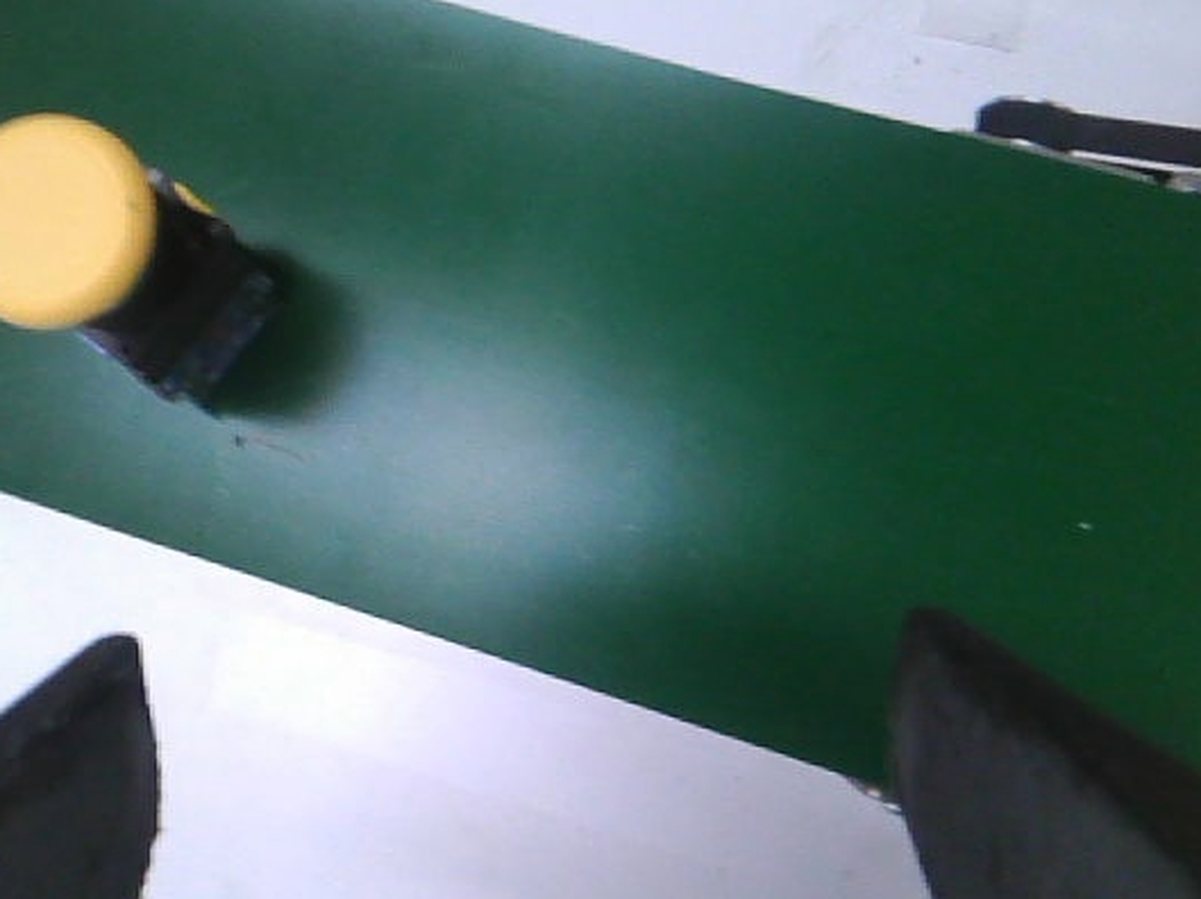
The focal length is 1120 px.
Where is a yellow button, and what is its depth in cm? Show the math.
Pixel: (48, 209)
Edge pixels: (48, 114), (48, 328)
Apparent size = 328 − 114 = 214 px
Physical size ≈ 3.7 cm
Depth = focal length × physical size ÷ apparent size = 1120 × 3.7 ÷ 214 = 19.4 cm
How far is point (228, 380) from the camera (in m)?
0.266
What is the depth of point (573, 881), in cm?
31.1
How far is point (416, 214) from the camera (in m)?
0.268
